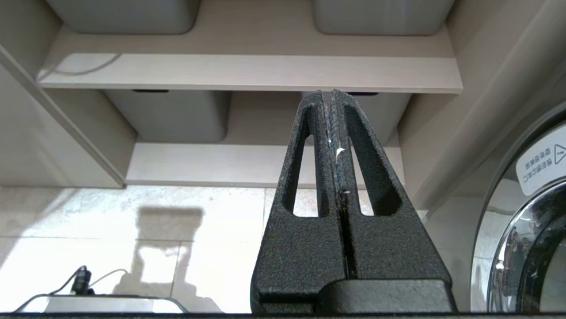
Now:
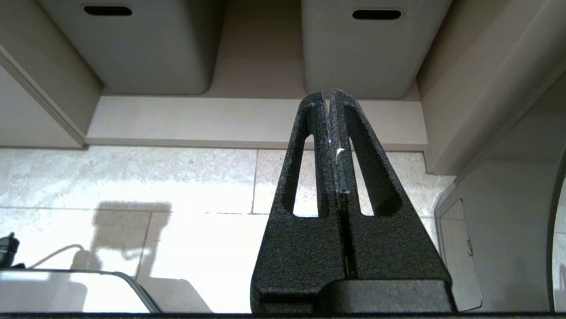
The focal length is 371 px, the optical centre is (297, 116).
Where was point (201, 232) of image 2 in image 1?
[221, 258]
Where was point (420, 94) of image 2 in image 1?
[399, 142]
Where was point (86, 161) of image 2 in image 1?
[125, 199]
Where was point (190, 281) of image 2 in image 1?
[213, 299]
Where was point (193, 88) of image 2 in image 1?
[212, 136]
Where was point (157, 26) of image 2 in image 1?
[187, 98]
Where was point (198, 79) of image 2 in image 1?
[216, 129]
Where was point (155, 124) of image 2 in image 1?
[181, 168]
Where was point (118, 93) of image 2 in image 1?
[149, 141]
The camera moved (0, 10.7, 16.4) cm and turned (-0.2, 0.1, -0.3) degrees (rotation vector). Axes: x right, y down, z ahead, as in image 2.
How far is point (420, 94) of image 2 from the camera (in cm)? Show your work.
Same point in image 1: (399, 142)
Lens distortion: small
Corrected for the turn = (399, 142) rotated by (0.2, -0.1, 0.3) degrees = (398, 141)
Disparity in y = 141 - 94 = 47 px
Pixels from centre = 141 - 116 = 25 px
Depth = (focal length × move down - pixels from centre × move ahead) / disparity = (371 × 10.7 - 25 × 16.4) / 47 = (3969.7 - 410) / 47 = 3559.7 / 47 = 75.7 cm
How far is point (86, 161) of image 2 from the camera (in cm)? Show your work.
Same point in image 1: (125, 199)
Lens distortion: small
Corrected for the turn = (125, 199) rotated by (0.2, -0.1, 0.3) degrees = (124, 197)
Disparity in x = 124 - 86 = 38 px
Pixels from centre = 124 - 297 = -173 px
Depth = (focal length × move right - pixels from centre × move ahead) / disparity = (371 × 0 - (-173) × 16.4) / 38 = (0 - (-2837.2)) / 38 = 2837.2 / 38 = 74.7 cm
